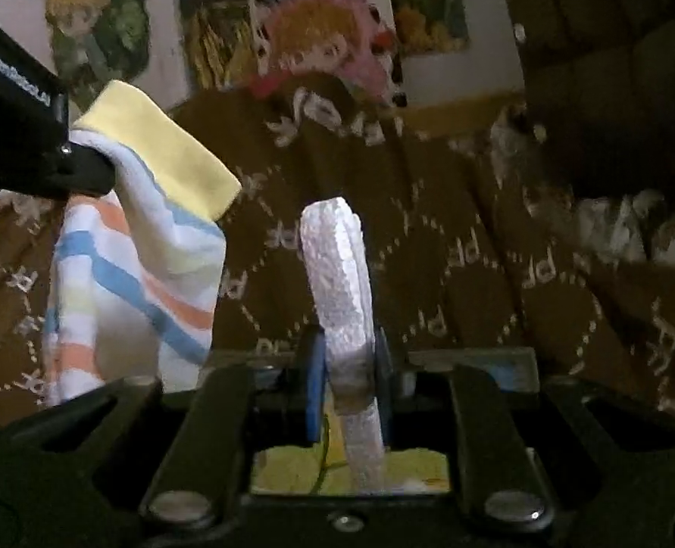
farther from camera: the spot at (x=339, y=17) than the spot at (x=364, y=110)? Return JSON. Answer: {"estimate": true}
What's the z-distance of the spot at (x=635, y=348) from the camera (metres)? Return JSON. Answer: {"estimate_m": 0.310}
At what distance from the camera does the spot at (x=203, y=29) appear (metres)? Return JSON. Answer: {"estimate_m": 0.986}
